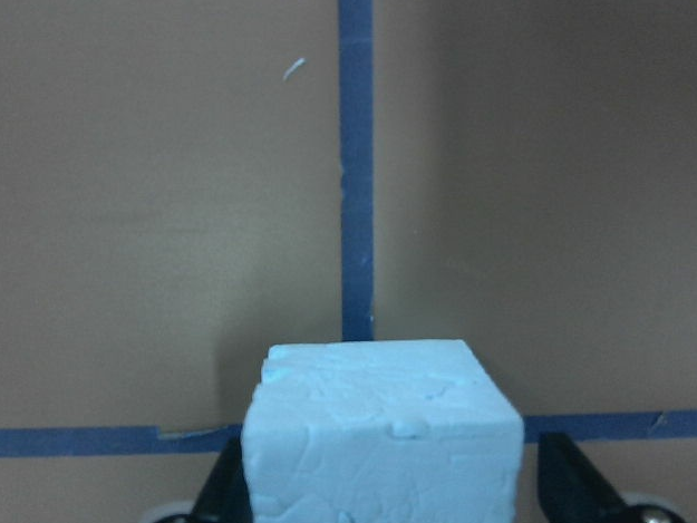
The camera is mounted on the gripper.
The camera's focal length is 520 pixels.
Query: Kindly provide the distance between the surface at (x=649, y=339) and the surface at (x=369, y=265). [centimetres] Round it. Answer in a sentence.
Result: In the real scene, the surface at (x=649, y=339) and the surface at (x=369, y=265) are separated by 10 centimetres, point to point.
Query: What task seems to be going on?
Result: Gripping a foam-like block.
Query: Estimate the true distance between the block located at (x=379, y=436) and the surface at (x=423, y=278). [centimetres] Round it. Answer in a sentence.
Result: Between the block located at (x=379, y=436) and the surface at (x=423, y=278), the distance is 7 centimetres.
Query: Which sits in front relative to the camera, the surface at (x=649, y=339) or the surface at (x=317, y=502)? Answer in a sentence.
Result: Of the surface at (x=317, y=502) and the surface at (x=649, y=339), the one nearer the lens is the surface at (x=317, y=502).
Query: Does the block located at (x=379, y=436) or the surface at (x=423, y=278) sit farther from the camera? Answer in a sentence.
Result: Of the block located at (x=379, y=436) and the surface at (x=423, y=278), the one farther from the camera is the surface at (x=423, y=278).
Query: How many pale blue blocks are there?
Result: There is one pale blue block.
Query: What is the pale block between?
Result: The pale block is between the two dark gripper fingers.
